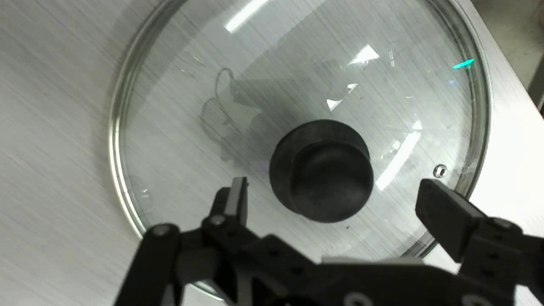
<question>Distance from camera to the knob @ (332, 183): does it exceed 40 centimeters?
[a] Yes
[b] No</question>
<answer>b</answer>
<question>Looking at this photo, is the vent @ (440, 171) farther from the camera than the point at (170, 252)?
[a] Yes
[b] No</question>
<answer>a</answer>
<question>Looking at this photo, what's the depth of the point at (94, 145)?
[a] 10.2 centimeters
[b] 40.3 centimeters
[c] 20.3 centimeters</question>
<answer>c</answer>
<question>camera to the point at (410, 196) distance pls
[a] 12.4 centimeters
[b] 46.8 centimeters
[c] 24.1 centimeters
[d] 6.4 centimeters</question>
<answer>c</answer>
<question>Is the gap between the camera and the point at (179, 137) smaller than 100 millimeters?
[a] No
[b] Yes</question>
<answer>a</answer>
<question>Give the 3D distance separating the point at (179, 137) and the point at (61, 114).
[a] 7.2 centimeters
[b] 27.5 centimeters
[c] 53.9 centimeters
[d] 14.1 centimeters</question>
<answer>a</answer>
